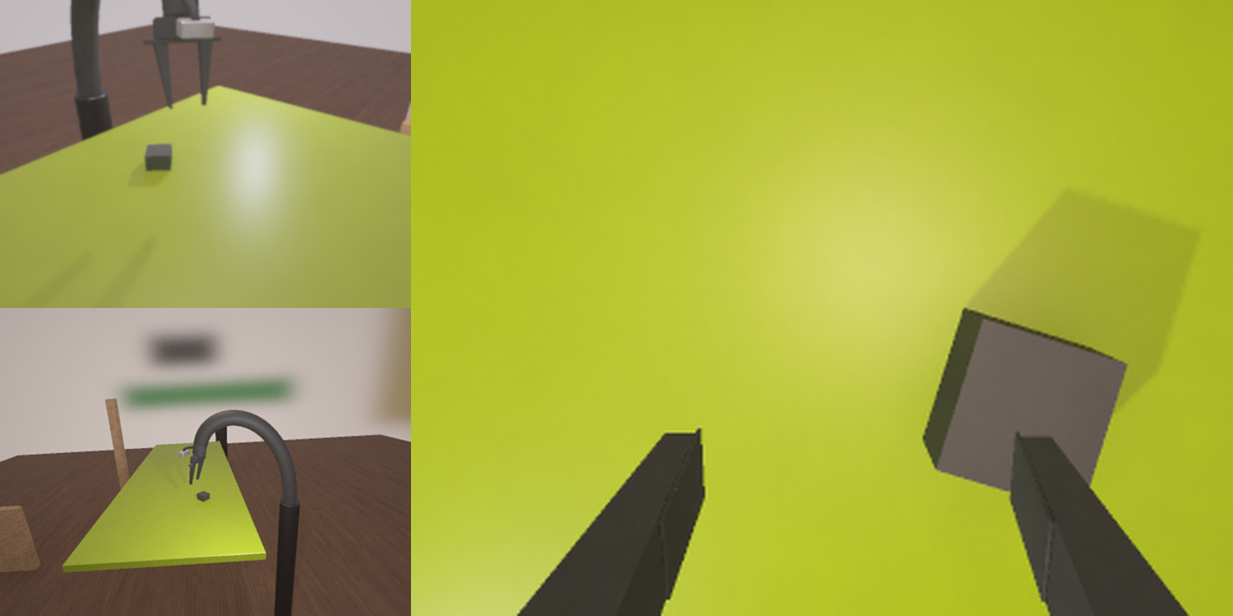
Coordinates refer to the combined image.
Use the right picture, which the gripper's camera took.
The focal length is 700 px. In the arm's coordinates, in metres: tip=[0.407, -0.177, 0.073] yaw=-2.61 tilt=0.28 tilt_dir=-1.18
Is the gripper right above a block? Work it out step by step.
Block: pixel (1018, 394)
Where the gripper would land: (845, 353)
Gap right in the image ≈ 0.052 m
Gap up in the image ≈ -0.008 m
Image right, in the arm's axes = (cos(yaw), sin(yaw)) = (cos(-2.61), sin(-2.61)) = (-0.862, -0.507)
Image up, in the arm's axes = (-sin(yaw), cos(yaw)) = (0.507, -0.862)
Move = gap right × image right + gap up × image up = 0.052 × (-0.862, -0.507) + (-0.008) × (0.507, -0.862) = (-0.049, -0.019) m
Target = tip + move = (0.407, -0.177) + (-0.049, -0.019) = (0.358, -0.196) m
Distance to move = √((-0.049)² + (-0.019)²) = 0.053 m
Lined up (within 0.02 m)? 0.053 ≥ 0.02, so no
